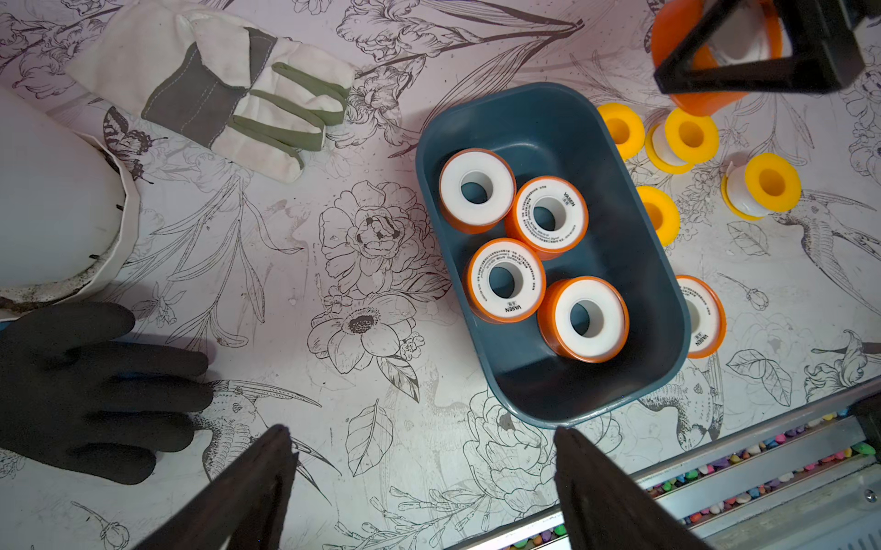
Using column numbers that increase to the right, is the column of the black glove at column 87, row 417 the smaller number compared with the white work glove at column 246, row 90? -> yes
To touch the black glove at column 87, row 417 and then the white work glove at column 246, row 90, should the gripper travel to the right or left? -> right
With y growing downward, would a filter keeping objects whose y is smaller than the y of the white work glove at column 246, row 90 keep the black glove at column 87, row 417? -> no
